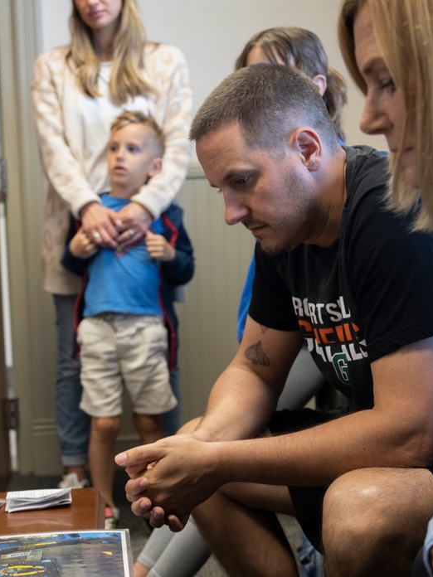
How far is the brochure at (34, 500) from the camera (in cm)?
127.3
